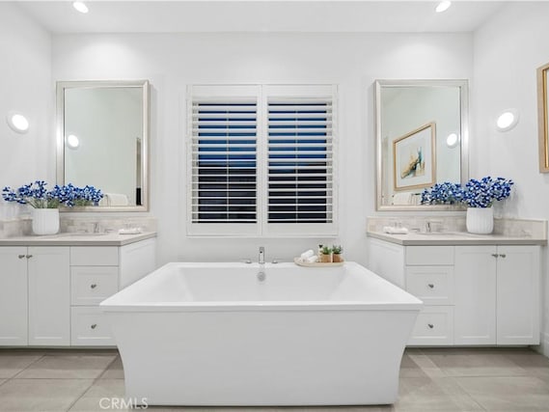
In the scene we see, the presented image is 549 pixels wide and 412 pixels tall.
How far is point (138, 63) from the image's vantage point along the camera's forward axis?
2936 mm

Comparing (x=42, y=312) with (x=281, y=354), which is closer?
(x=281, y=354)

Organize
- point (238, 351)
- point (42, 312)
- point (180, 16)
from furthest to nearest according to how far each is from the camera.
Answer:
point (180, 16), point (42, 312), point (238, 351)

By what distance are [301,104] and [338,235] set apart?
118 cm

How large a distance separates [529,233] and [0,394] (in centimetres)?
351

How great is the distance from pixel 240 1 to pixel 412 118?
171 cm

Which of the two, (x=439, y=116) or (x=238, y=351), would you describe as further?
(x=439, y=116)

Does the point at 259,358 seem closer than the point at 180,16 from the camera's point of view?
Yes

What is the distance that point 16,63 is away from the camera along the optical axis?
255cm

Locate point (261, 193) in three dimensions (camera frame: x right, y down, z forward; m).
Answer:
(-0.11, -0.11, 2.91)

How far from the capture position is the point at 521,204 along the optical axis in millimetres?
2591

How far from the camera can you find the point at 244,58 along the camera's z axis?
296 centimetres

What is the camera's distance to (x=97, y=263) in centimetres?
230

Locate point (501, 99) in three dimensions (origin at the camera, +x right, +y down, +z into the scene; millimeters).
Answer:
(1798, -843, 2751)

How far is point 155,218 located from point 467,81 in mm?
2985

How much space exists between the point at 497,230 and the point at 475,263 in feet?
2.10

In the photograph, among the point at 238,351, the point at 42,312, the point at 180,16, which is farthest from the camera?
the point at 180,16

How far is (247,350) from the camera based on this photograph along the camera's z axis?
1.69 meters

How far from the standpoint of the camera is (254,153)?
114 inches

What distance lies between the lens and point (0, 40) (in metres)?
2.41

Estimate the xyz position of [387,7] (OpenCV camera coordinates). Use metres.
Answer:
(0.87, -1.54, 2.66)

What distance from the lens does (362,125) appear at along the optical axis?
2995mm

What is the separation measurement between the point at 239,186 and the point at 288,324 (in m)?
1.48
